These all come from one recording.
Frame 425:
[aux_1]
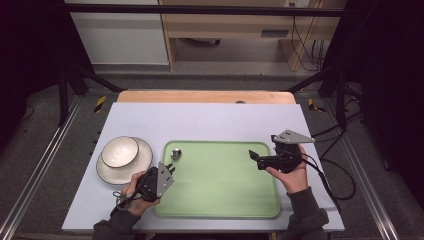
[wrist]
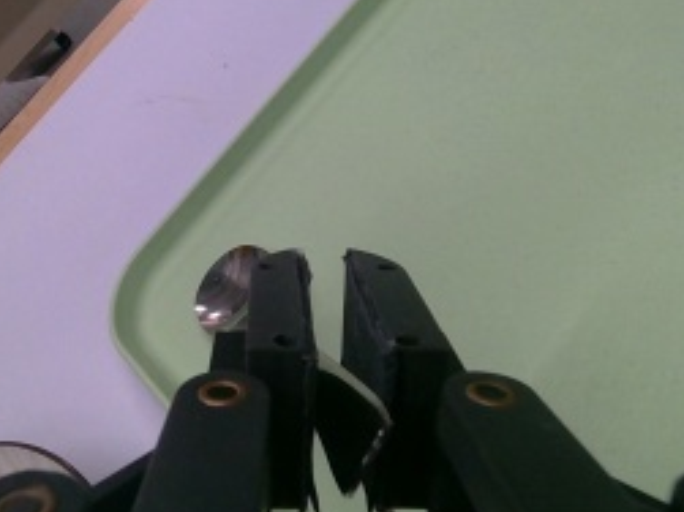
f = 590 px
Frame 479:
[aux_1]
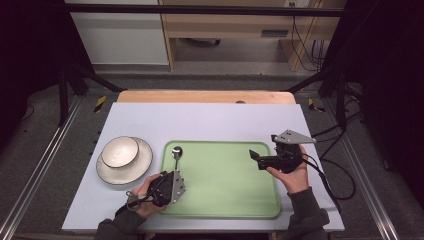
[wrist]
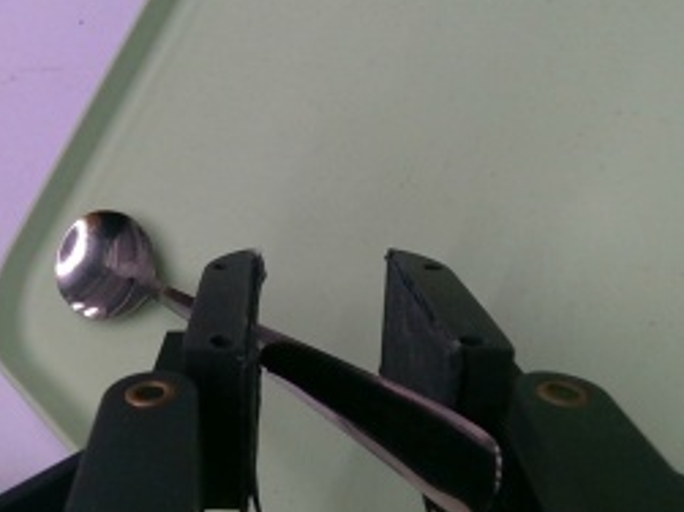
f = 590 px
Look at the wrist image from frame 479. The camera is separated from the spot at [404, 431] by 7.7 centimetres.
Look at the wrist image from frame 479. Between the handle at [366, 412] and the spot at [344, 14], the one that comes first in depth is the handle at [366, 412].
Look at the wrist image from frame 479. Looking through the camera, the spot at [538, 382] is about 7.7 centimetres away.
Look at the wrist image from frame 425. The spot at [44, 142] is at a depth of 35.6 centimetres.
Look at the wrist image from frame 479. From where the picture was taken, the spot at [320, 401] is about 8.7 centimetres away.
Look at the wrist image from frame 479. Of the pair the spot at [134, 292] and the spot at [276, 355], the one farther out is the spot at [134, 292].
